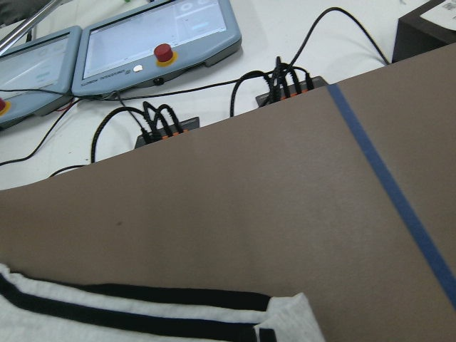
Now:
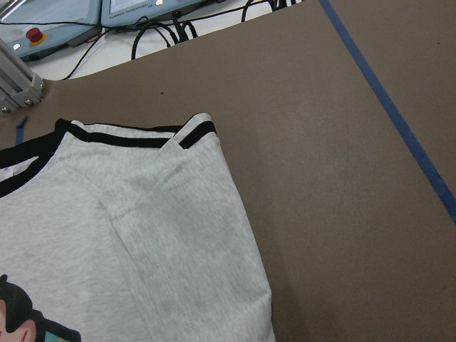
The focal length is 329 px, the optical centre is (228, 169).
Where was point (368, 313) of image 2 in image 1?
out of view
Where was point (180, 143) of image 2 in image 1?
out of view
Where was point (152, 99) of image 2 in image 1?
[106, 232]
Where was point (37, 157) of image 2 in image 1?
out of view
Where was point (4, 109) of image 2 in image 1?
out of view
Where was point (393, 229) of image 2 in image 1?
out of view
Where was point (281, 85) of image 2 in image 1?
[281, 227]
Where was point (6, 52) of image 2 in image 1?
out of view
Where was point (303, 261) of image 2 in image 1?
out of view
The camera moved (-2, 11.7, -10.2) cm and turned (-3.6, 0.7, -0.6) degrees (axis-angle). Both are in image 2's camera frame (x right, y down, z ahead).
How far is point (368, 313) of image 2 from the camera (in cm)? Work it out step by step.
Same point in image 1: out of view, so can't triangulate
Estimated depth ≈ 22.4 cm
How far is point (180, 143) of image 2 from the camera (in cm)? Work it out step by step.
Same point in image 1: out of view, so can't triangulate
Estimated depth ≈ 29.5 cm
